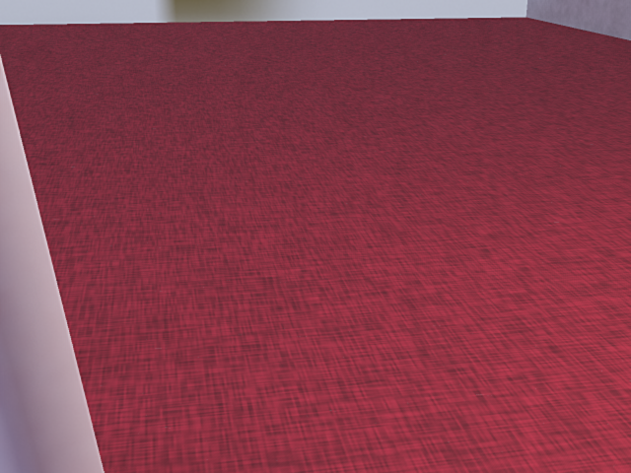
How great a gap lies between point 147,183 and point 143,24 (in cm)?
320.4

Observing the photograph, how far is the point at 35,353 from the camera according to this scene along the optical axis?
0.348 meters

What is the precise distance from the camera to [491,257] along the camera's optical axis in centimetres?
130.4

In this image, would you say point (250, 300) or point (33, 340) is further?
point (250, 300)

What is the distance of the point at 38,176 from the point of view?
1725 millimetres

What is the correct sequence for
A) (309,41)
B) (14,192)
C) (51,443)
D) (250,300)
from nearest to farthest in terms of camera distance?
1. (14,192)
2. (51,443)
3. (250,300)
4. (309,41)

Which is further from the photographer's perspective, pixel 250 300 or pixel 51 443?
pixel 250 300

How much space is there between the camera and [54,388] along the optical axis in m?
0.357

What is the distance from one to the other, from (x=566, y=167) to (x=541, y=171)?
0.077m

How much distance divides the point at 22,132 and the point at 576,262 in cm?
145.9

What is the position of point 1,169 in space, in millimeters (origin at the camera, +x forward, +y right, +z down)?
(329, -126, -27)

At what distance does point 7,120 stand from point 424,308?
0.850 meters

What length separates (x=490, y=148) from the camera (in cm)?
197.1

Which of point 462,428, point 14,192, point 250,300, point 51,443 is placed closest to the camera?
point 14,192

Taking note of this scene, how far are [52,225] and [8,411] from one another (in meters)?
1.149

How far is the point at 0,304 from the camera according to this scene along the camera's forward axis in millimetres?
335

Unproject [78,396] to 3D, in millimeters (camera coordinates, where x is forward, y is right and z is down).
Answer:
(374, -108, 73)

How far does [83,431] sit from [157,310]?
2.453 feet

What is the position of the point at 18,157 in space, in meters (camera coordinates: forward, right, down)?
(0.340, -0.124, -0.033)

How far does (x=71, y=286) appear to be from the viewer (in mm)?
1192

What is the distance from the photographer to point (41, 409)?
1.158 feet

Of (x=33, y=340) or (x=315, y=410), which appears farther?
(x=315, y=410)

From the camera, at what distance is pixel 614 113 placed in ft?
7.734
